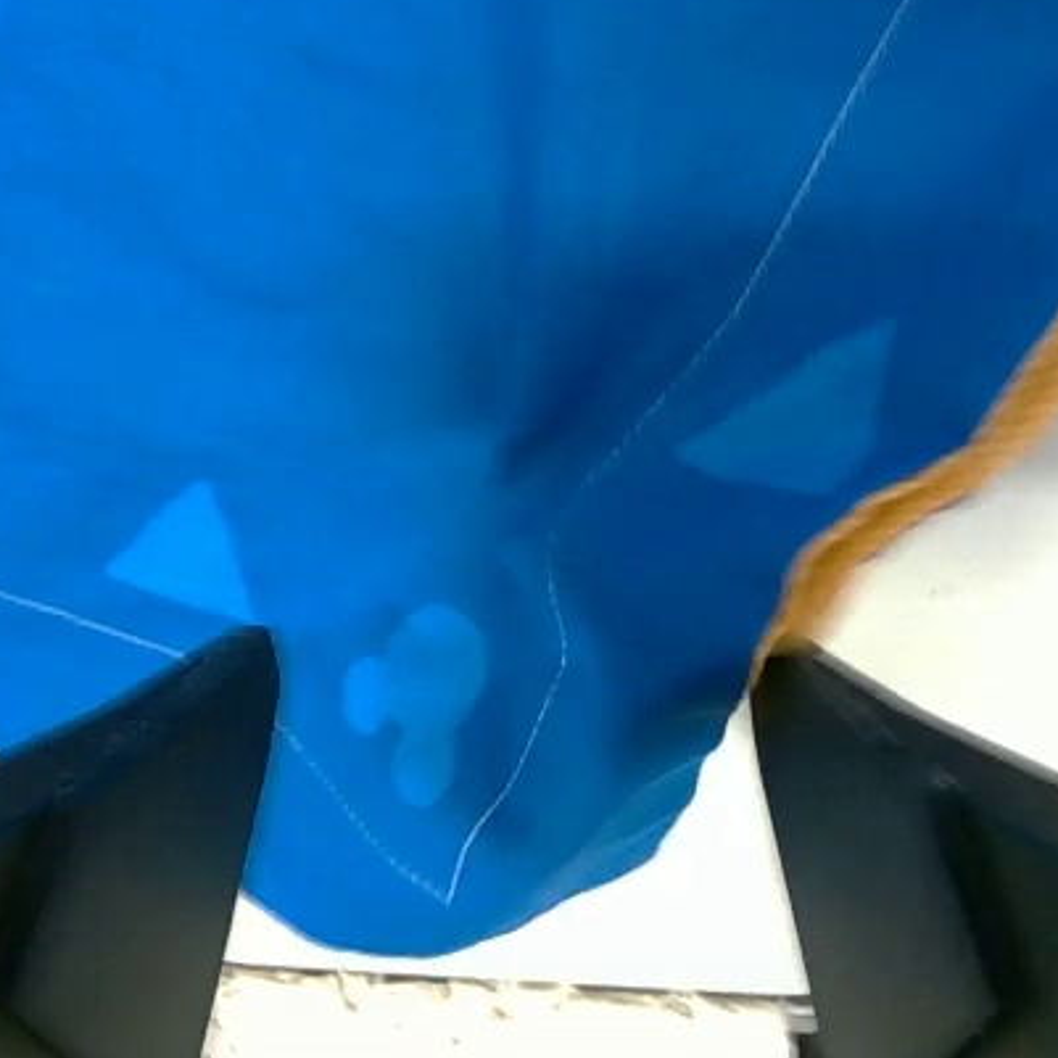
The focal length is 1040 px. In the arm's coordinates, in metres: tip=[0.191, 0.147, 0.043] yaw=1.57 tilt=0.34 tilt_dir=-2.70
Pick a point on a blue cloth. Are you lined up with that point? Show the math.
Blue cloth: at (426, 273)
Spot straight below the gripper: (542, 518)
Error right in the image: about -0.018 m
Error up in the image: about 0.042 m
Image right, in the arm's axes = (cos(yaw), sin(yaw)) = (cos(1.57), sin(1.57)) = (0.001, 1.000)
Image up, in the arm's axes = (-sin(yaw), cos(yaw)) = (-1.000, 0.001)
Move = error right * image right + error up * image up = -0.018 * (0.001, 1.000) + 0.042 * (-1.000, 0.001) = (-0.042, -0.018) m
Target = tip + move = (0.191, 0.147) + (-0.042, -0.018) = (0.149, 0.129) m
Distance to move = sqrt((-0.042)^2 + (-0.018)^2) = 0.046 m
Lined up (within 0.02 m)? 0.046 >= 0.02, so no
